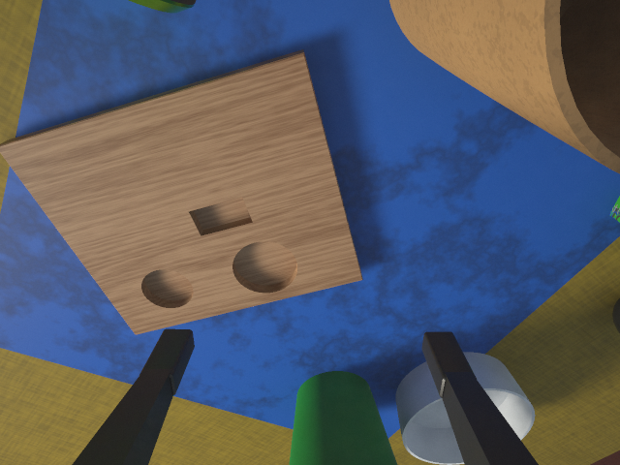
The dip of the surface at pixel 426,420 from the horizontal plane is 0 degrees.
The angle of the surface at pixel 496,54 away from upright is 0 degrees.
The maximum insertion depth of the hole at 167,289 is 0.007 m.
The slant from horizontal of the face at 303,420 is 82 degrees.
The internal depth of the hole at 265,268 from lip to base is 0.007 m.
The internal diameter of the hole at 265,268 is 0.038 m.
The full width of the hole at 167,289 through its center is 0.030 m.
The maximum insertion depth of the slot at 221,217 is 0.007 m.
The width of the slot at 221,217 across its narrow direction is 0.016 m.
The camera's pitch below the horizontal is 57 degrees.
